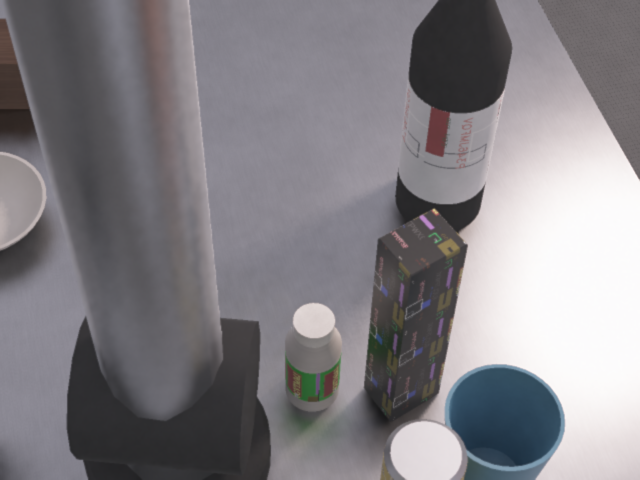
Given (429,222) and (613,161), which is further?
(613,161)

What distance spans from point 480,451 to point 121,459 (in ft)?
0.903

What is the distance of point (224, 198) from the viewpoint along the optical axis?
104.7 cm

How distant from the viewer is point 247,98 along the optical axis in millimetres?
1120

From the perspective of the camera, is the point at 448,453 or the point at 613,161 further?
the point at 613,161

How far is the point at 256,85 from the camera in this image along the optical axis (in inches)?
44.53

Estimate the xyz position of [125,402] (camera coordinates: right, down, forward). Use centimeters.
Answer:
(-12.3, 10.3, 75.6)

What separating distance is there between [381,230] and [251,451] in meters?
0.255

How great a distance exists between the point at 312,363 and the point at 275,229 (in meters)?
0.192

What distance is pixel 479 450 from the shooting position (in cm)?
89.9

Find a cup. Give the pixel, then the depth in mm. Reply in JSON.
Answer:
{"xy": [505, 422], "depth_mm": 873}

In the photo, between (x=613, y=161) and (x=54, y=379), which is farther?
(x=613, y=161)

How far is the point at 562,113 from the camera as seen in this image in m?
1.116

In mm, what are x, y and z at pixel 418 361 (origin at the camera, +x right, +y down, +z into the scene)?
(71, 88, 864)

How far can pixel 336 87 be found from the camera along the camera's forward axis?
44.54 inches

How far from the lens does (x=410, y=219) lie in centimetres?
103.0

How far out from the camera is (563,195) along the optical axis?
105.6 cm

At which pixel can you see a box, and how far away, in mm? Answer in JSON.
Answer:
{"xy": [412, 312], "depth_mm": 800}

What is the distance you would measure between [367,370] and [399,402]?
0.035m
